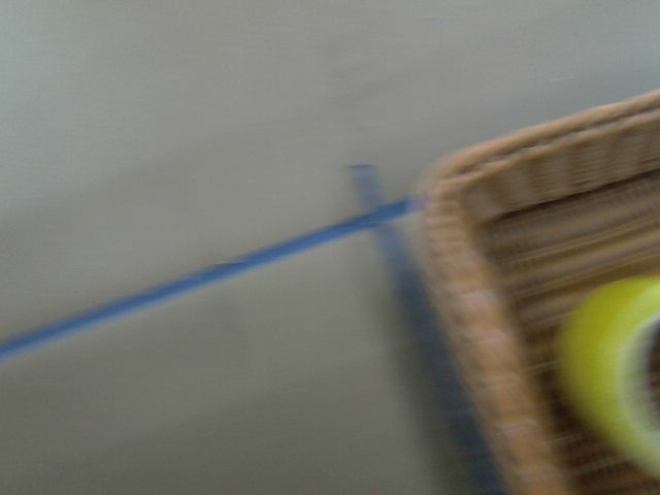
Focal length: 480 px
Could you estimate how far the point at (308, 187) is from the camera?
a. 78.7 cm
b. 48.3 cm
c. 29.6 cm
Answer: c.
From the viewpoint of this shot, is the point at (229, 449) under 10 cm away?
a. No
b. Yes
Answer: a.
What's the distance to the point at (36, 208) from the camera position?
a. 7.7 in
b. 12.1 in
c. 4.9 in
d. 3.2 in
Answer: b.
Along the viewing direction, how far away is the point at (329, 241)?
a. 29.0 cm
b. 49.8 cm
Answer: a.
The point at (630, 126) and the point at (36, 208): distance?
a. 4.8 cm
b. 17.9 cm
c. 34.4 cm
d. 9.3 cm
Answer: c.
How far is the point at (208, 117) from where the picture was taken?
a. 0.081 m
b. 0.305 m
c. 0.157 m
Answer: b.
